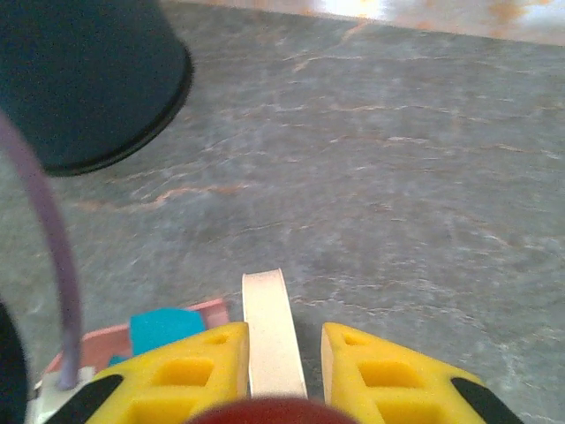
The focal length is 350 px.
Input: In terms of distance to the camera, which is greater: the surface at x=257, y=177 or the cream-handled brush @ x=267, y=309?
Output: the surface at x=257, y=177
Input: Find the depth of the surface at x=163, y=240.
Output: 12 inches
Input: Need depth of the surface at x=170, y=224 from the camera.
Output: 12 inches
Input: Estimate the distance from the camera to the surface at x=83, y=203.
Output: 13 inches
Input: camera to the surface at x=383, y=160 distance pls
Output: 12 inches
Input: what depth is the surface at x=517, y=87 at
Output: 12 inches
